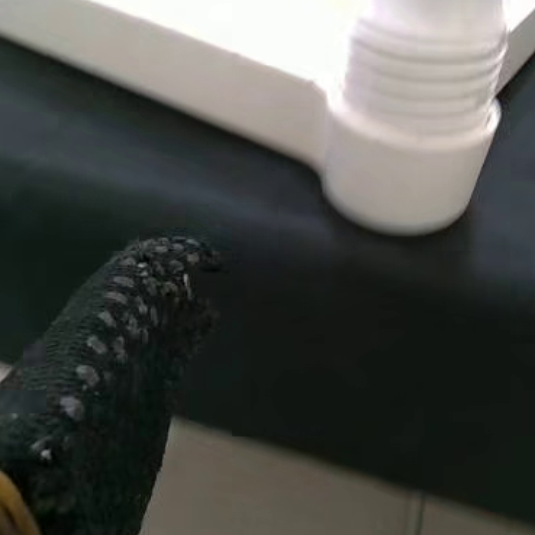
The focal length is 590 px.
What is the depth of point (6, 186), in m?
0.21
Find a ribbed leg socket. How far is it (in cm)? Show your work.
Position in the image: (419, 119)
Endpoints: (404, 233), (419, 39)
Apparent size = √((419 - 404)² + (233 - 39)²) = 195 px
True size ≈ 6.2 cm
Depth = focal length × true size / apparent size = 590 × 6.2 / 195 = 18.8 cm
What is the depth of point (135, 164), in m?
0.21
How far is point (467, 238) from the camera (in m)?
0.19
